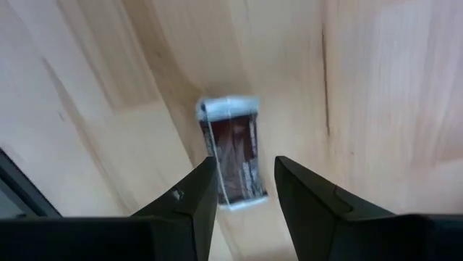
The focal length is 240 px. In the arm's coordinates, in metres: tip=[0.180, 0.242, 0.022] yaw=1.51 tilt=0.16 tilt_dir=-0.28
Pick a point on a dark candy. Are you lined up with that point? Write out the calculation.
Dark candy: at (240, 190)
Where the gripper would land: (252, 147)
Error right in the image ≈ -0.006 m
Error up in the image ≈ -0.028 m
Image right, in the arm's axes = (cos(yaw), sin(yaw)) = (cos(1.51), sin(1.51)) = (0.061, 0.998)
Image up, in the arm's axes = (-sin(yaw), cos(yaw)) = (-0.998, 0.061)
Move = error right * image right + error up * image up = -0.006 * (0.061, 0.998) + (-0.028) * (-0.998, 0.061) = (0.028, -0.008) m
Target = tip + move = (0.180, 0.242) + (0.028, -0.008) = (0.208, 0.234) m
Distance to move = sqrt(0.028^2 + (-0.008)^2) = 0.029 m
Lined up (within 0.02 m)? 0.029 >= 0.02, so no
